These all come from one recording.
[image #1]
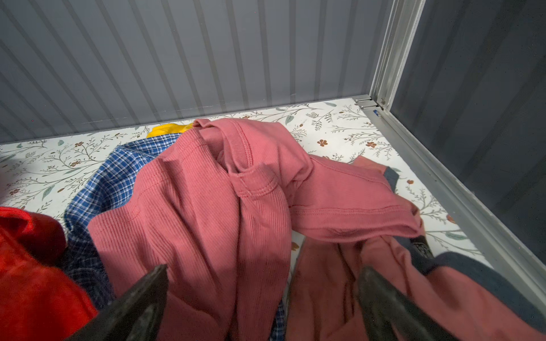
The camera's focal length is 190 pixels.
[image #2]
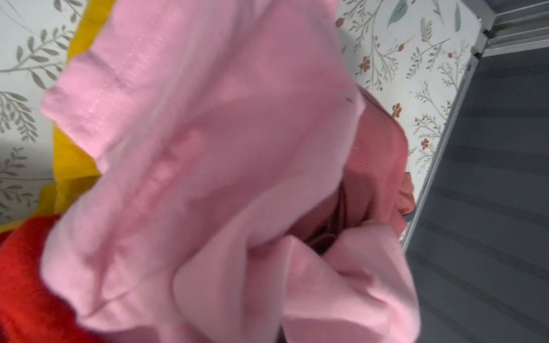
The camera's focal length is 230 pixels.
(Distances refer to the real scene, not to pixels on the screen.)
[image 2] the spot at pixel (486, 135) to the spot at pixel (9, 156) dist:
54 cm.
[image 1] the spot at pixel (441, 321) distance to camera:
10 cm.
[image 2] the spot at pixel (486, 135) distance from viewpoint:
37 cm.
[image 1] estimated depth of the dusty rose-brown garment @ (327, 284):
17 cm.
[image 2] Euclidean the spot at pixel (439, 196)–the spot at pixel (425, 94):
19 cm.
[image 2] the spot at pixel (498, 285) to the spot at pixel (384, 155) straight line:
31 cm.
